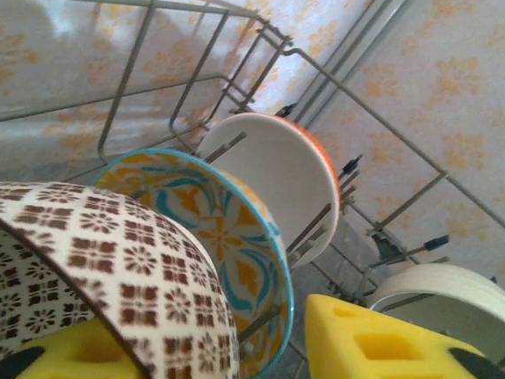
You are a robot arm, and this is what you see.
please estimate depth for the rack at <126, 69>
0.28 metres
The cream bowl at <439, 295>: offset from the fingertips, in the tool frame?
0.13 metres to the right, 0.09 metres down, 0.10 metres forward
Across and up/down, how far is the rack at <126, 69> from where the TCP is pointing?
0.10 metres to the left, 0.03 metres up
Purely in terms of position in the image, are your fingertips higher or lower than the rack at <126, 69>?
lower
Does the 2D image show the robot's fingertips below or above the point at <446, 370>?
above
